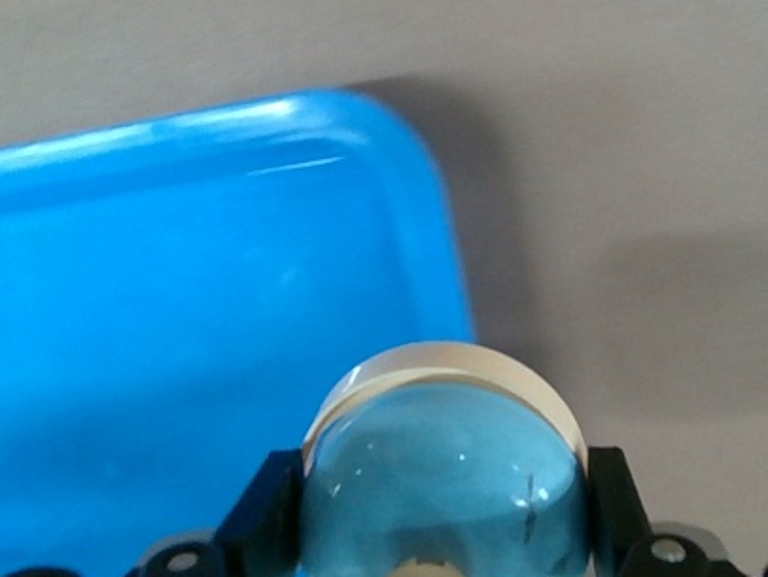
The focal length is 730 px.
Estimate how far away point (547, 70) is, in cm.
22.8
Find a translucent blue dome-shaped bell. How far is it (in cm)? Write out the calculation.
Location: (443, 492)
Endpoints: (303, 503), (585, 503)
Apparent size = 585 - 303 = 282 px
Real size ≈ 5.3 cm
Distance = focal length · real size / apparent size = 730 · 5.3 / 282 = 13.7 cm
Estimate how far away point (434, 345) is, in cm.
15.8
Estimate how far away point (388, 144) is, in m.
0.207
